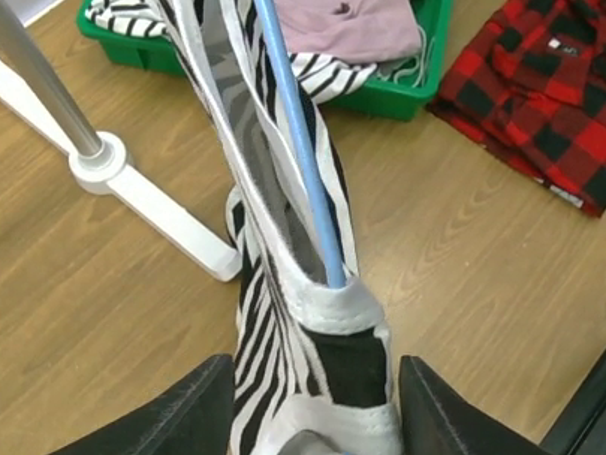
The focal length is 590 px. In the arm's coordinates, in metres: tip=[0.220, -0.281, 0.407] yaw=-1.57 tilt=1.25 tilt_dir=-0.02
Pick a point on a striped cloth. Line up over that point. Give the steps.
Striped cloth: at (314, 321)
Spot straight below the gripper: (315, 365)
Offset right in the picture ≈ 0.000 m
Offset up in the picture ≈ 0.006 m
Picture right, in the arm's axes = (cos(yaw), sin(yaw)) = (cos(-1.57), sin(-1.57)) = (0.001, -1.000)
Picture up, in the arm's axes = (-sin(yaw), cos(yaw)) = (1.000, 0.001)
Move = offset right × picture right + offset up × picture up = 0.000 × (0.001, -1.000) + 0.006 × (1.000, 0.001) = (0.006, 0.000) m
Goal = tip + move = (0.220, -0.281) + (0.006, 0.000) = (0.226, -0.281) m
Distance to move = √(0.006² + 0.000²) = 0.006 m
Lined up before moving (within 0.02 m)? 0.006 < 0.02, so yes
